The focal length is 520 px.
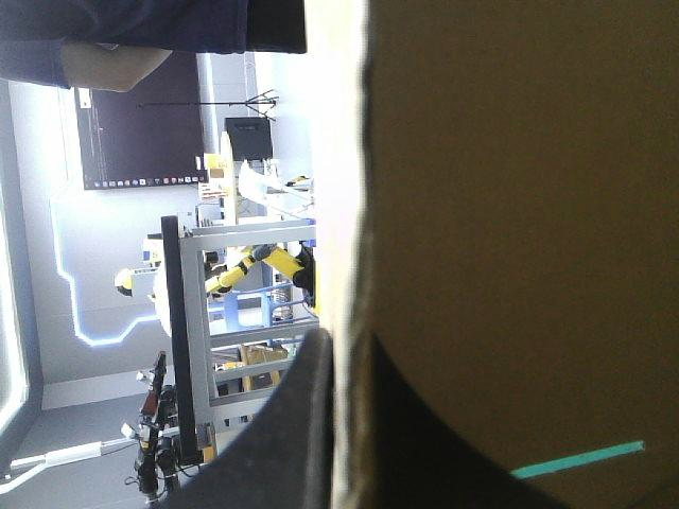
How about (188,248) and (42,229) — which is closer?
(188,248)

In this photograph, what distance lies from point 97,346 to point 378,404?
5030 millimetres

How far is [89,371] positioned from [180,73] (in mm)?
2666

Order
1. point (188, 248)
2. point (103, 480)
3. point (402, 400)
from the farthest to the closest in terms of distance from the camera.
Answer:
point (103, 480) > point (188, 248) > point (402, 400)

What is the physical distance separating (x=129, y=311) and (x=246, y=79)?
7.308 ft

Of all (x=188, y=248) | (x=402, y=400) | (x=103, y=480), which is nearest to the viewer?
(x=402, y=400)

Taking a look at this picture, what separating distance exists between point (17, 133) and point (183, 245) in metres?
3.991

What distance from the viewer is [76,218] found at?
14.284 feet

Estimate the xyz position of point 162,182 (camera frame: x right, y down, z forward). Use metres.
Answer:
(-1.441, -0.380, 4.399)

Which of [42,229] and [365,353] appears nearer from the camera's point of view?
[365,353]

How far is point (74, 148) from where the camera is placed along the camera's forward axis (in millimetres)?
4283

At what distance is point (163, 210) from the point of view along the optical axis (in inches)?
175.60

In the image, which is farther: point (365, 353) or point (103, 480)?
point (103, 480)

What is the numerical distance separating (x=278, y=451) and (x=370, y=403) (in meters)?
0.019

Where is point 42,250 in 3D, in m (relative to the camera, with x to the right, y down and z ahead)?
(-2.408, 0.186, 4.364)

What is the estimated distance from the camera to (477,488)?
0.199 feet

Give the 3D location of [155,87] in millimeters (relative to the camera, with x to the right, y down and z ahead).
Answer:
(-1447, -1135, 4248)

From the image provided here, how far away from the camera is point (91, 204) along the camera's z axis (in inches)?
171.38

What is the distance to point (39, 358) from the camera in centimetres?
447.9

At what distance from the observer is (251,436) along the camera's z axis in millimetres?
76

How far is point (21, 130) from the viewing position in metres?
4.212

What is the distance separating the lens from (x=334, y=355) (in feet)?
0.338

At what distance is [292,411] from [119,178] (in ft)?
15.049
